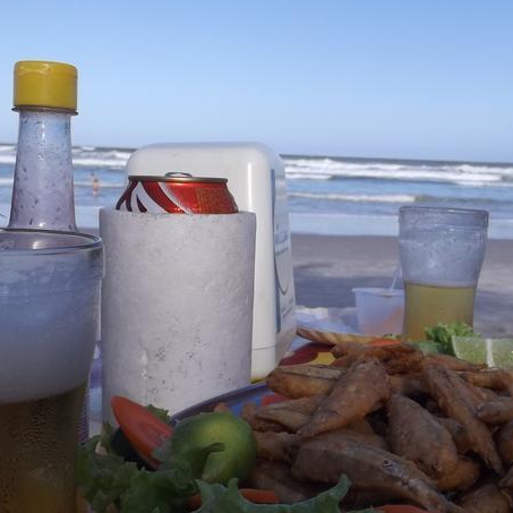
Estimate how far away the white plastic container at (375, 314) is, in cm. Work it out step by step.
Edges: (355, 311), (404, 311)
Physical span ≈ 5.0 cm
Apparent span = 404 - 355 = 49 px
Focal length ≈ 800 px
Depth = focal length * physical span / apparent span = 800 * 5.0 / 49 = 81.6 cm
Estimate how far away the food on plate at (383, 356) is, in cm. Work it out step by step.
Edges: (339, 350), (420, 362)
Physical span ≈ 4.8 cm
Apparent span = sqrt((420 - 339)^2 + (362 - 350)^2) = 82 px
Depth = focal length * physical span / apparent span = 800 * 4.8 / 82 = 46.8 cm
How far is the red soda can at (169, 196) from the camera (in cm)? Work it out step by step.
Edges: (114, 205), (238, 205)
Physical span ≈ 6.7 cm
Apparent span = 238 - 114 = 124 px
Depth = focal length * physical span / apparent span = 800 * 6.7 / 124 = 43.2 cm
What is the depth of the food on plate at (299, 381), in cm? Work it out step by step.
Edges: (266, 380), (340, 374)
Physical span ≈ 4.1 cm
Apparent span = sqrt((340 - 266)^2 + (380 - 374)^2) = 74 px
Depth = focal length * physical span / apparent span = 800 * 4.1 / 74 = 44.3 cm
